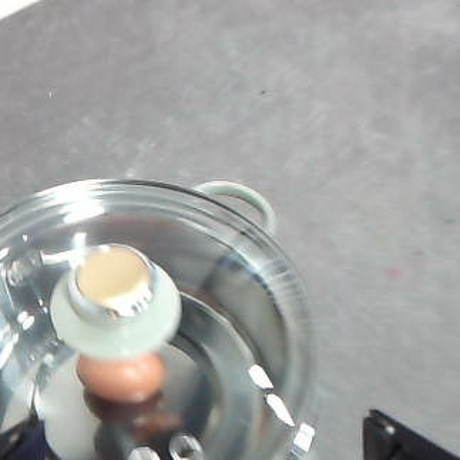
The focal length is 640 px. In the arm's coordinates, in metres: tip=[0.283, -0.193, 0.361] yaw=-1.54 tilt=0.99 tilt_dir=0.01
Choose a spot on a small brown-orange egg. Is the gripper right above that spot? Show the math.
Small brown-orange egg: pixel (128, 380)
Where the gripper would land: below the picture
Error right in the picture ≈ -0.040 m
Error up in the picture ≈ 0.149 m
Picture right, in the arm's axes = (cos(yaw), sin(yaw)) = (cos(-1.54), sin(-1.54)) = (0.031, -1.000)
Picture up, in the arm's axes = (-sin(yaw), cos(yaw)) = (1.000, 0.031)
Move = error right * picture right + error up * picture up = -0.040 * (0.031, -1.000) + 0.149 * (1.000, 0.031) = (0.148, 0.045) m
New position = tip + move = (0.283, -0.193) + (0.148, 0.045) = (0.431, -0.148) m
Length of the move = sqrt(0.148^2 + 0.045^2) = 0.155 m
Lined up (within 0.02 m)? 0.155 >= 0.02, so no
